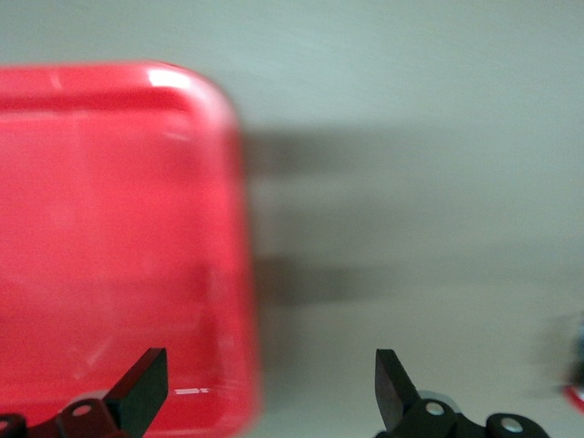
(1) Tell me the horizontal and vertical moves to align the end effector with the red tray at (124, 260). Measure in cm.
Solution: left 10.9 centimetres, then up 2.8 centimetres
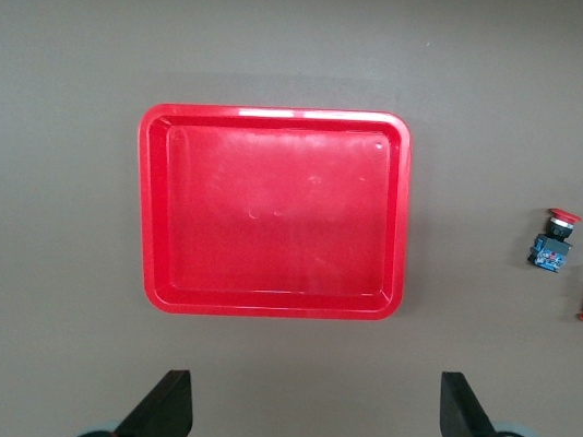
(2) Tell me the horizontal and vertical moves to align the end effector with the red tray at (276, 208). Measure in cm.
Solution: left 7.8 centimetres, then up 4.5 centimetres
